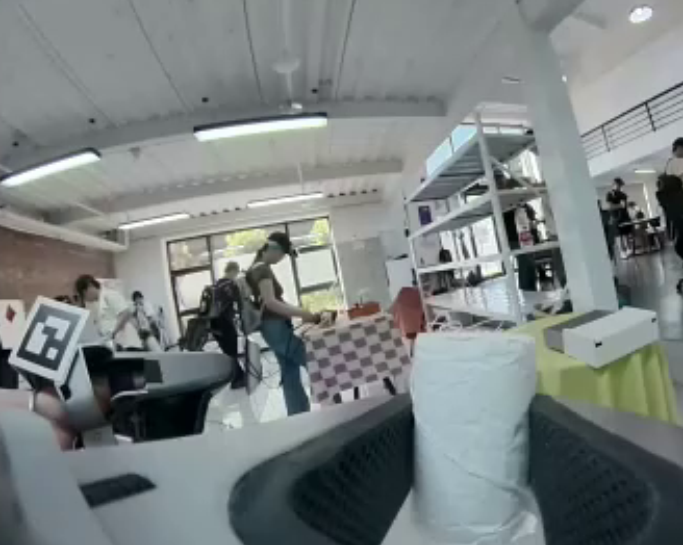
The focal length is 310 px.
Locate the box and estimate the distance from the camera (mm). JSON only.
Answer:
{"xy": [609, 331], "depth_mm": 597}

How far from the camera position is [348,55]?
2373 millimetres

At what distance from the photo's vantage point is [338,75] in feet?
8.79

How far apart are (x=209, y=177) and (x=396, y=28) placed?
3.58 metres

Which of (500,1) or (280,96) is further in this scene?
(280,96)

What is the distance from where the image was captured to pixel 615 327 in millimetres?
603

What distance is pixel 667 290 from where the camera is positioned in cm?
191.0

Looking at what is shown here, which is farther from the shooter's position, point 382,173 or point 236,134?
point 382,173

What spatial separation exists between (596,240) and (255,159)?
4.22 metres

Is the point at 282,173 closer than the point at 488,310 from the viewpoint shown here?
No

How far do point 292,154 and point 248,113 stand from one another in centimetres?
136.4

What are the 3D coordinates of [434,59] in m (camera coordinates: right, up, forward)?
(0.707, 1.959, 2.424)

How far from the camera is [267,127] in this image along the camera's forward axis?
2.80m

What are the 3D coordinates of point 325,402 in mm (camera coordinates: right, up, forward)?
(-139, -879, 2182)

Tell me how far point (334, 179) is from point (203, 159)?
1.91m

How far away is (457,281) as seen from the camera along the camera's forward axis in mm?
6762

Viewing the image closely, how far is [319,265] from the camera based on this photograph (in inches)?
234.47

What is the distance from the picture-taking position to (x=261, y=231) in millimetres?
6017
